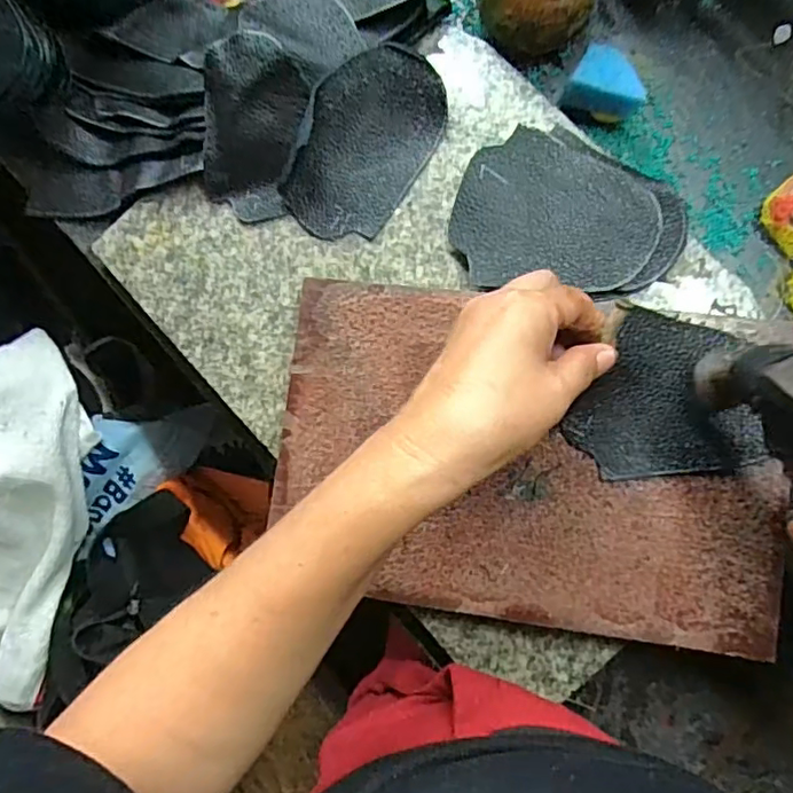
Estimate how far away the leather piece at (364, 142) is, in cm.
40.1
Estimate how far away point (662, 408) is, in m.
0.347
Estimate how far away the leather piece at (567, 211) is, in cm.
38.2
